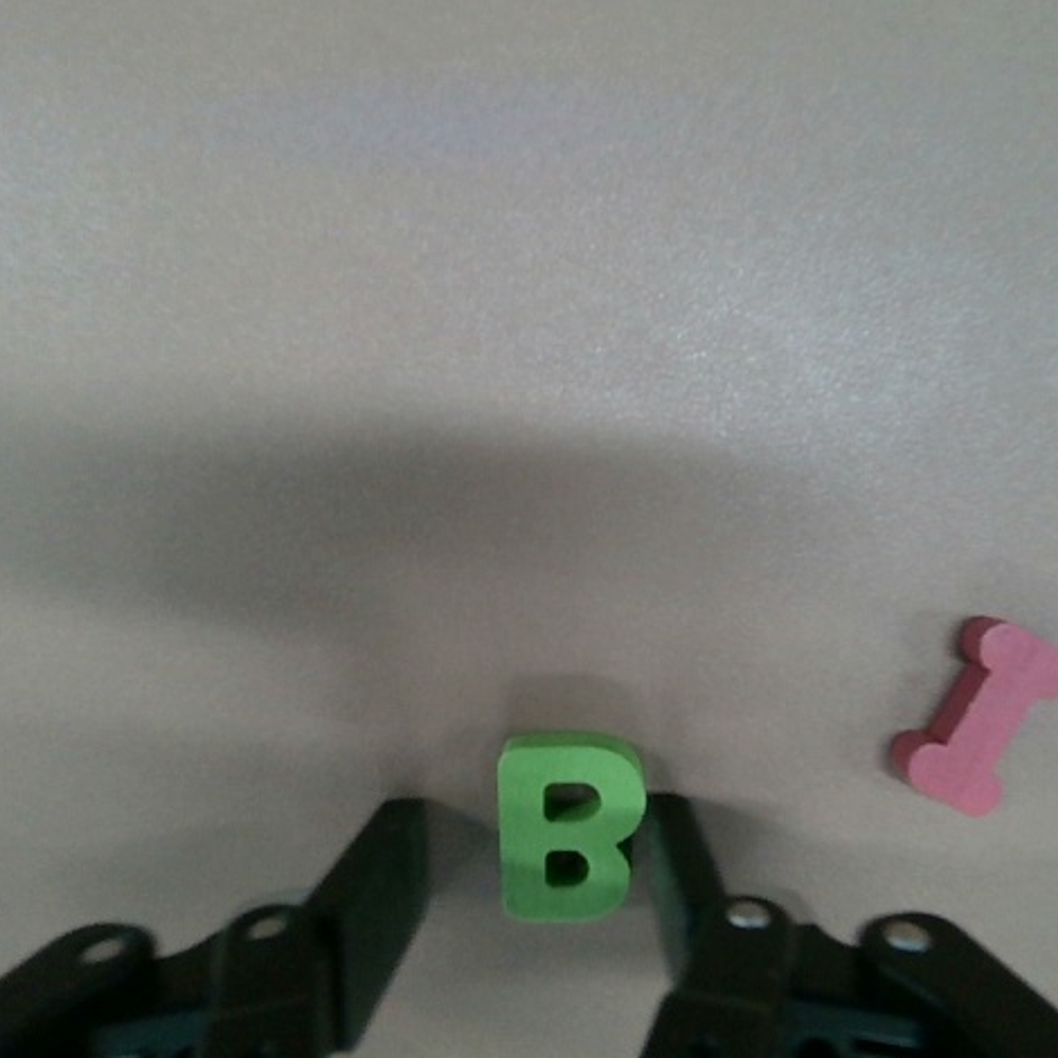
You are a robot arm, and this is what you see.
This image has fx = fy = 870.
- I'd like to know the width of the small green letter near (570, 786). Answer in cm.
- My estimate is 2.2 centimeters.
